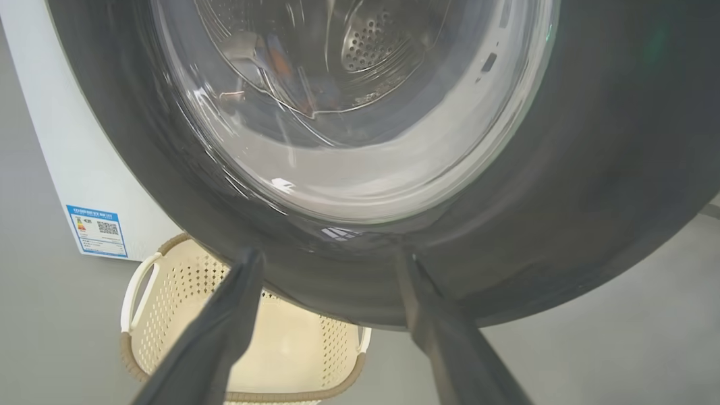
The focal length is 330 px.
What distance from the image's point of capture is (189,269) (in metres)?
0.454

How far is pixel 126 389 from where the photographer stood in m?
0.387

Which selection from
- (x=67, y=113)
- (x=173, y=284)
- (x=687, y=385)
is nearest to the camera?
(x=67, y=113)

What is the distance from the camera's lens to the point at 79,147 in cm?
33.5

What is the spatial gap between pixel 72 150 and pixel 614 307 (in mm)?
1136

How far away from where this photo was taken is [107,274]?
0.473 meters

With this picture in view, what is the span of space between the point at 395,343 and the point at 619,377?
1.641 ft

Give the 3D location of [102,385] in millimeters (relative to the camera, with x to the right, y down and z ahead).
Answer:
(-315, 226, 380)

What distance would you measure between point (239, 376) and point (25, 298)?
31.1 centimetres

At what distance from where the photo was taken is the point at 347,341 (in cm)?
44.3

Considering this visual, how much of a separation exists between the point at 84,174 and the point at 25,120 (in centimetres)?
45.0

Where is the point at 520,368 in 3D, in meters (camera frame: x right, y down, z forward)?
(0.292, 0.303, 0.616)

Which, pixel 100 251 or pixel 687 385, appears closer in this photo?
pixel 100 251

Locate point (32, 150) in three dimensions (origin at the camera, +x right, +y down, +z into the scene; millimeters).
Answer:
(-618, -99, 566)

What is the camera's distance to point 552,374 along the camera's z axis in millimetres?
636

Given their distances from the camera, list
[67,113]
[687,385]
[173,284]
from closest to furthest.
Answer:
[67,113], [173,284], [687,385]

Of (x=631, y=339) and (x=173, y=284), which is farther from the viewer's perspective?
(x=631, y=339)

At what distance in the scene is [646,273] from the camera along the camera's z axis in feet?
3.381

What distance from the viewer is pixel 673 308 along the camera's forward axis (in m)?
0.947

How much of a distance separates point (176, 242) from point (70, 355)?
0.638ft

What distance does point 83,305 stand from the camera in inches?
17.00

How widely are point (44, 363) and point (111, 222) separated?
18.6 centimetres
